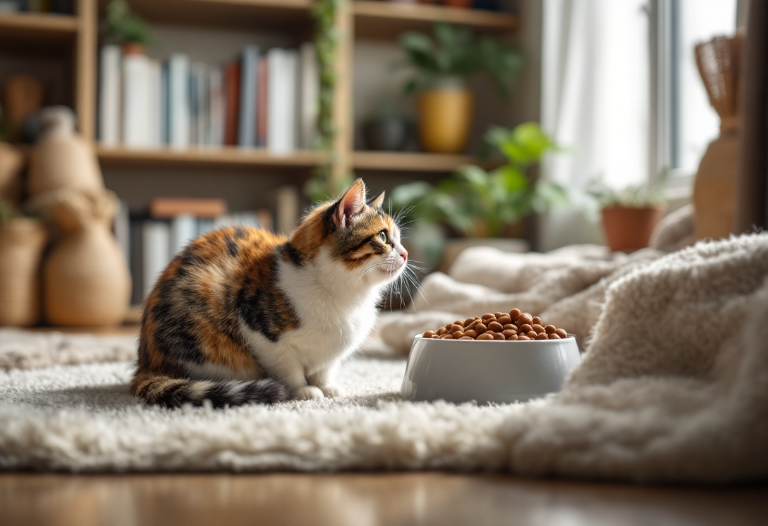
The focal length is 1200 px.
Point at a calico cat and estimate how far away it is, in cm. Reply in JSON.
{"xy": [269, 308], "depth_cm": 130.0}
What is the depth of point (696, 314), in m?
1.145
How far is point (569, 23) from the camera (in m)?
2.267
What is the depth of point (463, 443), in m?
1.089
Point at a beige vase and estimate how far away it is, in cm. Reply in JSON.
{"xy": [85, 262], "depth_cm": 212.0}
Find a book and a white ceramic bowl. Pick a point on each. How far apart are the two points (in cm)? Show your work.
Book: at (308, 96), depth ≈ 233.6 cm
White ceramic bowl: at (487, 370), depth ≈ 123.8 cm
Gap across the image ≈ 50.5 cm
Depth gap = 233.6 − 123.8 = 109.8 cm
Distance = √(gap across the image² + depth gap²) = √(50.5² + 109.8²) = 120.9 cm
